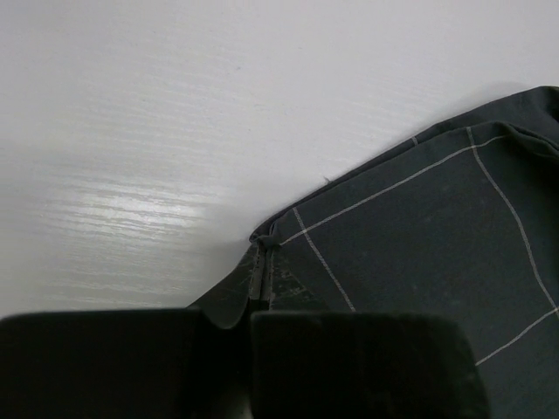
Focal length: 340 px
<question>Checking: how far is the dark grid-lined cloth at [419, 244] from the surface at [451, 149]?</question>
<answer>48 millimetres</answer>
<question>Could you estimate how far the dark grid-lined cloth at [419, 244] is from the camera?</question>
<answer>151 millimetres</answer>
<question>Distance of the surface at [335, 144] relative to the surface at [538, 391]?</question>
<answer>149 millimetres</answer>
